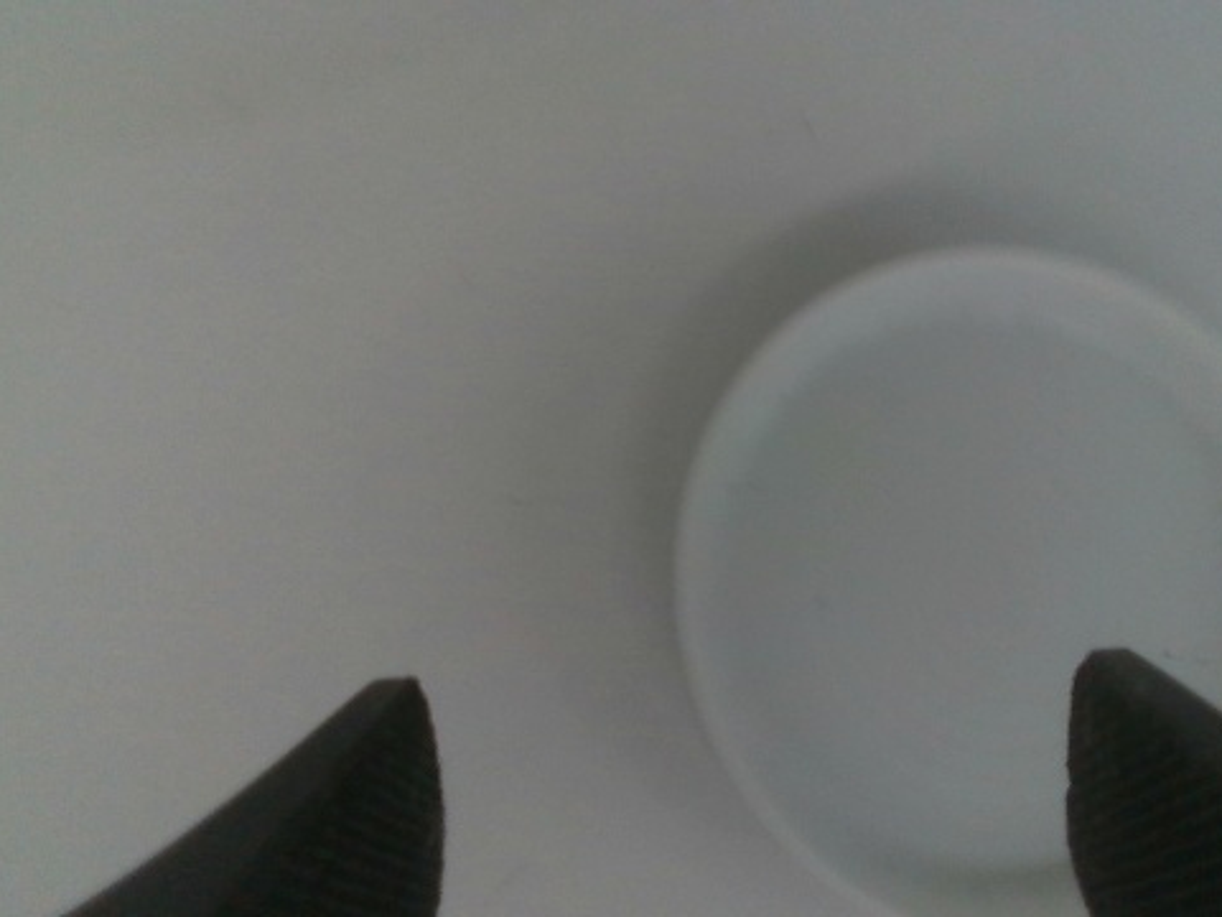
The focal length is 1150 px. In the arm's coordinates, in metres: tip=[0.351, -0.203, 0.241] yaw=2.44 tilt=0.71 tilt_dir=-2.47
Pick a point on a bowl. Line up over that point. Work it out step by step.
Bowl: pixel (1009, 574)
Going straight down, the gripper lands at: (636, 800)
Gap right in the image ≈ 0.109 m
Gap up in the image ≈ 0.060 m
Image right, in the arm's axes = (cos(yaw), sin(yaw)) = (cos(2.44), sin(2.44)) = (-0.764, 0.645)
Image up, in the arm's axes = (-sin(yaw), cos(yaw)) = (-0.645, -0.764)
Move = gap right × image right + gap up × image up = 0.109 × (-0.764, 0.645) + 0.060 × (-0.645, -0.764) = (-0.122, 0.024) m
Target = tip + move = (0.351, -0.203) + (-0.122, 0.024) = (0.229, -0.179) m
Distance to move = √((-0.122)² + 0.024²) = 0.124 m
Lined up before moving (within 0.02 m)? 0.124 ≥ 0.02, so no
